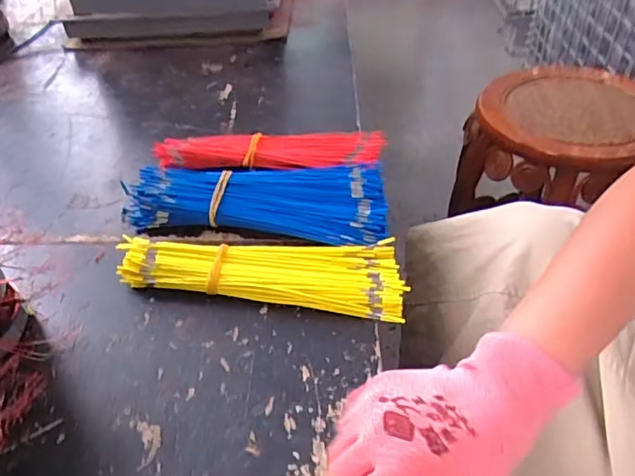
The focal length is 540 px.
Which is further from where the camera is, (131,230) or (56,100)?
(56,100)

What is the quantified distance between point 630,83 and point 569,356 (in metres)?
0.956

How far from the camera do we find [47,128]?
67.2cm

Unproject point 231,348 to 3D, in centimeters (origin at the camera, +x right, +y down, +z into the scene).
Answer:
(-6.8, 8.8, 41.7)

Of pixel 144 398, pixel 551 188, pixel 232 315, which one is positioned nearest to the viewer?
pixel 144 398

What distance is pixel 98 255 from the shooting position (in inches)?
19.55

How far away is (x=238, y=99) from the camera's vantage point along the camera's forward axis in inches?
27.90

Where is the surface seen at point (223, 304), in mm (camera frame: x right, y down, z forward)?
(-81, 56, 451)

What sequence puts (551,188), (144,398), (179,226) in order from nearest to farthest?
(144,398) < (179,226) < (551,188)

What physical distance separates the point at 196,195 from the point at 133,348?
6.26 inches

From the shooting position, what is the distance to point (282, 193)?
50.9 centimetres

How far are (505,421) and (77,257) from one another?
396mm

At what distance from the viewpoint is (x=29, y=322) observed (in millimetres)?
433

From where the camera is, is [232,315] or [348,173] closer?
[232,315]

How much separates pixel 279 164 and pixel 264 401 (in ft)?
0.907

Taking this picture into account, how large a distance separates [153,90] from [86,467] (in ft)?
1.725

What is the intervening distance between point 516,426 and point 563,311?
7.8cm

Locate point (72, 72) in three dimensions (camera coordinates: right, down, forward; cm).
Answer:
(-36.4, -24.5, 78.8)

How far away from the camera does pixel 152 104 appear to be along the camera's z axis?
0.701 meters

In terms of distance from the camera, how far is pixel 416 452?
257 mm

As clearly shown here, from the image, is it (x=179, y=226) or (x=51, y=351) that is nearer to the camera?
(x=51, y=351)

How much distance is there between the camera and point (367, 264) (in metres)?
0.460

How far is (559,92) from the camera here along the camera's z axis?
101.7cm
